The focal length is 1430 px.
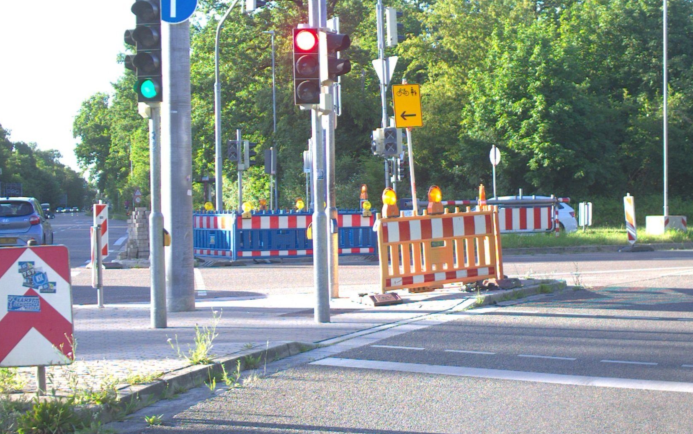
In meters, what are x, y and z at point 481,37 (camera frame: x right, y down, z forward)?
(6.46, -8.55, 68.66)

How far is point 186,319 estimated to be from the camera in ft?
54.1

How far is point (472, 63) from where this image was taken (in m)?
70.2

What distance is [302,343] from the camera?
1374cm

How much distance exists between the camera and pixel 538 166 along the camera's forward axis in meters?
62.9

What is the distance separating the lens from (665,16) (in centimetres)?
7323

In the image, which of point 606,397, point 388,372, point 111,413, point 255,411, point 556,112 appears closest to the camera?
point 111,413

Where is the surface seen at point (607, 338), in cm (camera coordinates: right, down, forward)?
(266, 123, 1462)

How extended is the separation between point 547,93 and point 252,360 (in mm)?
51421

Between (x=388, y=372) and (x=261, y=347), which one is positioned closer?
(x=388, y=372)

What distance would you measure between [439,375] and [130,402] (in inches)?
125

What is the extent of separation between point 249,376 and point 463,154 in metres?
55.4

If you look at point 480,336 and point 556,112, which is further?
point 556,112

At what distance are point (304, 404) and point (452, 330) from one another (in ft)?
17.4

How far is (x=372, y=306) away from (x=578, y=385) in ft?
22.9

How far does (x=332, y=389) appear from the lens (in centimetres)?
1057

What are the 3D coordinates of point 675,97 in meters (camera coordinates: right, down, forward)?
(15.07, -5.43, 65.73)

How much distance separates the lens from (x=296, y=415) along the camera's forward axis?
9.42 metres

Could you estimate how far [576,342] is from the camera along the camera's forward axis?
46.6ft

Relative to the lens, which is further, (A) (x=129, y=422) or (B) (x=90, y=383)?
(B) (x=90, y=383)

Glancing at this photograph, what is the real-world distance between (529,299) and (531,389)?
26.1 feet

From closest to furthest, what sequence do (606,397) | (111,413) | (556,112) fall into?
(111,413) < (606,397) < (556,112)

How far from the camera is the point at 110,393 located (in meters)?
9.46
